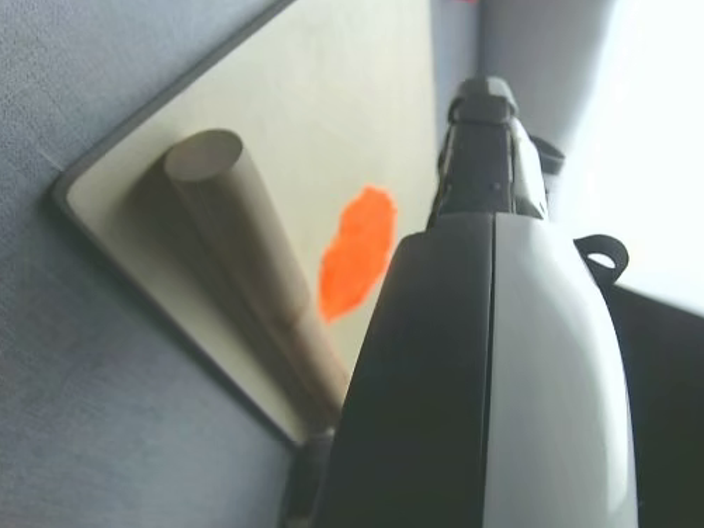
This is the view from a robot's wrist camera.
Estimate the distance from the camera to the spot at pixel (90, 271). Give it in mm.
About 156 millimetres.
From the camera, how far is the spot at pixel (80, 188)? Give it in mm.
About 139 millimetres.
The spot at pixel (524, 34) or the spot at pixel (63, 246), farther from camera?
The spot at pixel (524, 34).
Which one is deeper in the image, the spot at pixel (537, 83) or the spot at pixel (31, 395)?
The spot at pixel (537, 83).
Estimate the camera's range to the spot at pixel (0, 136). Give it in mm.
About 123 millimetres.
